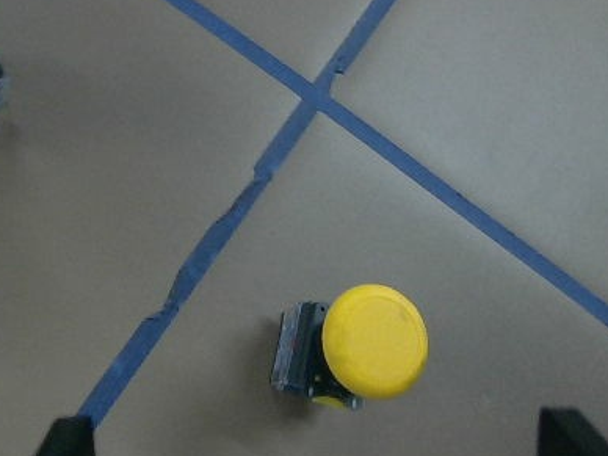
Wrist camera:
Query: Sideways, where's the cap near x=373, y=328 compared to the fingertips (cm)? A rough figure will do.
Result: right: 3 cm
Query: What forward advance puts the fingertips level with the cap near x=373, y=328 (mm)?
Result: ~85 mm
